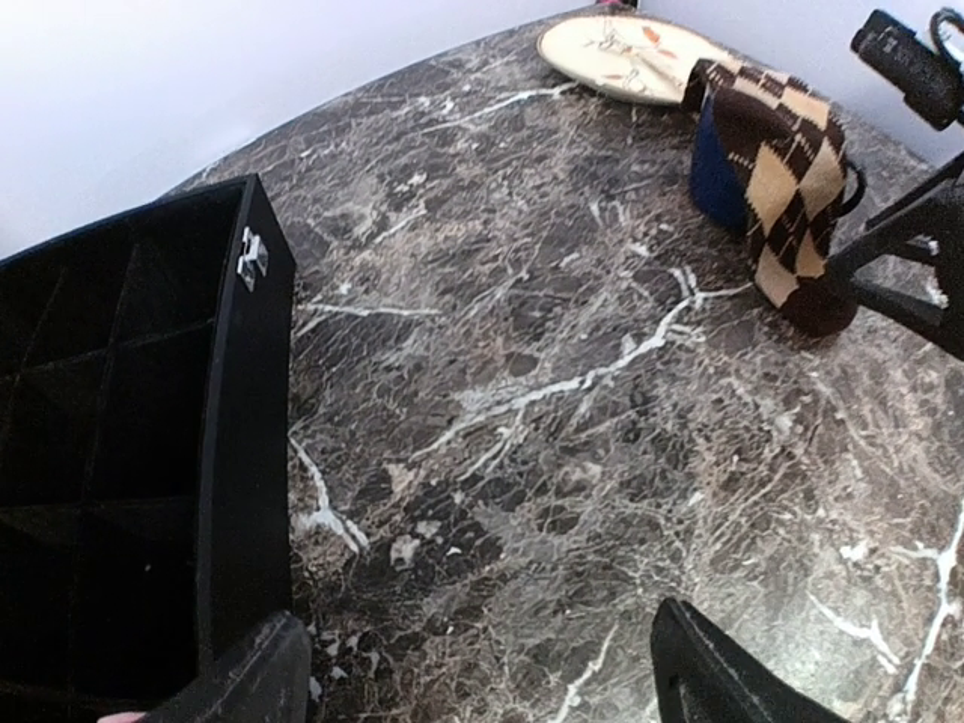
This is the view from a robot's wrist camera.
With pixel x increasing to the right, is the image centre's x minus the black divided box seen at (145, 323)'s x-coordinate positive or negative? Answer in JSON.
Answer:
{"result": "positive"}
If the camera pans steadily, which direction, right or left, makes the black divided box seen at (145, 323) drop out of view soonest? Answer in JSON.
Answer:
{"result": "right"}
